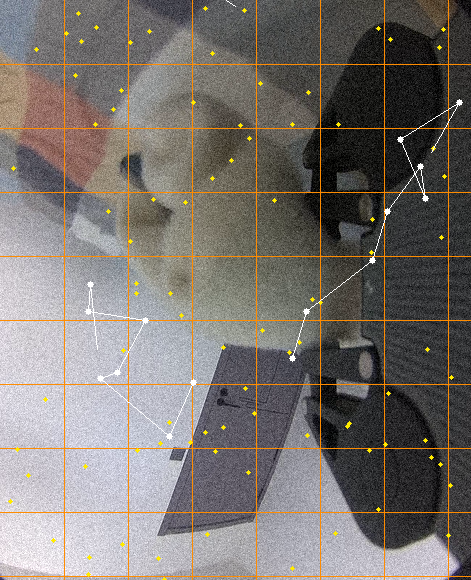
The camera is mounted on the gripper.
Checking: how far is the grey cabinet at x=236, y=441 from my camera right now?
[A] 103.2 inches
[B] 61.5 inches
B
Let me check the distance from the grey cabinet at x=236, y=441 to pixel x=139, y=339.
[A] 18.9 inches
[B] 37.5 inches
B
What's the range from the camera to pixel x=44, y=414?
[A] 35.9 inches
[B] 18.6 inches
A
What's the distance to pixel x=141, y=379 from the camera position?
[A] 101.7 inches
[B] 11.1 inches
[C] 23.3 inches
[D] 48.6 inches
D
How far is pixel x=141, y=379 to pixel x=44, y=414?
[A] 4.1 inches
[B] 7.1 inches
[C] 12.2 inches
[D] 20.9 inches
D
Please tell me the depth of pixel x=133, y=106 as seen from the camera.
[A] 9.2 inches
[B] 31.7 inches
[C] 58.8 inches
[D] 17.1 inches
A
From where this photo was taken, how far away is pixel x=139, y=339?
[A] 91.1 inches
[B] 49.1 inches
B
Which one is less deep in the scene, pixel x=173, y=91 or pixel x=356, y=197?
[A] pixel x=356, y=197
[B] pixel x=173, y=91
A
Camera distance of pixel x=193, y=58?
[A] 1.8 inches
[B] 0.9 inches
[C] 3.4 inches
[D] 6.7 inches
D
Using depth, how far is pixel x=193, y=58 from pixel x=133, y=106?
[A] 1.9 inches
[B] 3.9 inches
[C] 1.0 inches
B
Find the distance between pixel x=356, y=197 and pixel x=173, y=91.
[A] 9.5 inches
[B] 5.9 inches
A
